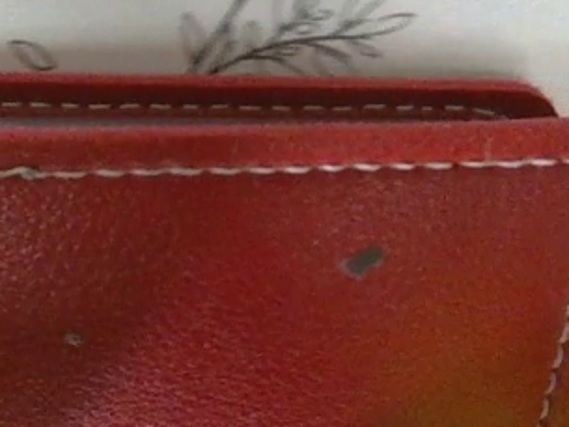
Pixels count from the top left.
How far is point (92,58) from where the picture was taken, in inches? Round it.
~3 in
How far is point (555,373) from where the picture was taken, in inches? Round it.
~3 in
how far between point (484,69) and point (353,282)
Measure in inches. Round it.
~1 in
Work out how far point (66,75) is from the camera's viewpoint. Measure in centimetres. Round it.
~7 cm
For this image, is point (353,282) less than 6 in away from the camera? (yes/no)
Yes
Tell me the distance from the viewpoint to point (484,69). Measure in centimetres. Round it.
~8 cm
